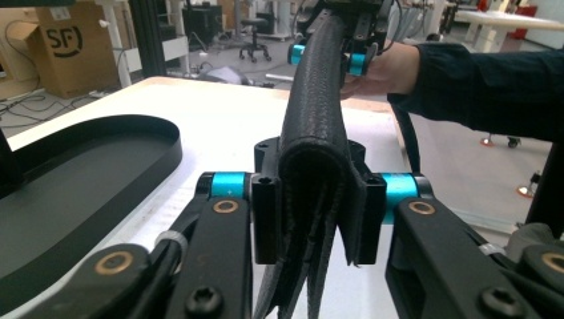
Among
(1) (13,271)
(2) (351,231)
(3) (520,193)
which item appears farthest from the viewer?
(3) (520,193)

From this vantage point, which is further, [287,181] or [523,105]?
[523,105]

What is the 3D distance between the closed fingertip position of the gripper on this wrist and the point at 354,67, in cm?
13.3

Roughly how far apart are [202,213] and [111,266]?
0.85 inches

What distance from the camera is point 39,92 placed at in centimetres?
229.0

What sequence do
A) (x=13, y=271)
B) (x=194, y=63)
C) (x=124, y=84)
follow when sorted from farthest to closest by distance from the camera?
(x=194, y=63), (x=124, y=84), (x=13, y=271)

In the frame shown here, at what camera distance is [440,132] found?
6.878 feet

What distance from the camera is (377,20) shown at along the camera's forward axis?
0.240m

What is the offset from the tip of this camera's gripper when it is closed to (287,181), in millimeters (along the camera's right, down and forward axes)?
(-8, -1, -29)

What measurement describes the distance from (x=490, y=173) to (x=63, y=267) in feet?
6.471

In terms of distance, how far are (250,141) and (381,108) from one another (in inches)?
11.15

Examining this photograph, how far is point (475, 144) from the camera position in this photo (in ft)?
6.401

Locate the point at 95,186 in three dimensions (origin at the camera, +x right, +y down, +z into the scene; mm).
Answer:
(-206, 30, 315)

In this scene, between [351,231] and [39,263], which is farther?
[39,263]

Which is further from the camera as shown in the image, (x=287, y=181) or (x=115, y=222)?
(x=115, y=222)

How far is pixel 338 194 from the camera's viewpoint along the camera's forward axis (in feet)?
0.276

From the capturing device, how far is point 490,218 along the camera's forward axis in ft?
4.304

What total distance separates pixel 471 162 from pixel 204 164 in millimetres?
1849

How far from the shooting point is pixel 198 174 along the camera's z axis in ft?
1.128

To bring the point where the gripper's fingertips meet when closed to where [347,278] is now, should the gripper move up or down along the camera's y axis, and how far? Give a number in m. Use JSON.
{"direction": "down", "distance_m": 0.088}

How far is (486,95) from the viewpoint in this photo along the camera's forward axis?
34.9cm

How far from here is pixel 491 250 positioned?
65 mm

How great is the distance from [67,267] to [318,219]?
23.4cm

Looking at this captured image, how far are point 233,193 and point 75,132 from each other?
38.6cm

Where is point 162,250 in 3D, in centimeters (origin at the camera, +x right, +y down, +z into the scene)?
(-2.6, 2.0, 6.4)

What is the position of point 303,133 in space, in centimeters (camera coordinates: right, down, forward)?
(0.6, -0.8, 8.4)

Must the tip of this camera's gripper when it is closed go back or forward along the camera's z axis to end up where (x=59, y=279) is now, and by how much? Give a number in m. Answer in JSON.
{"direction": "forward", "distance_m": 0.105}
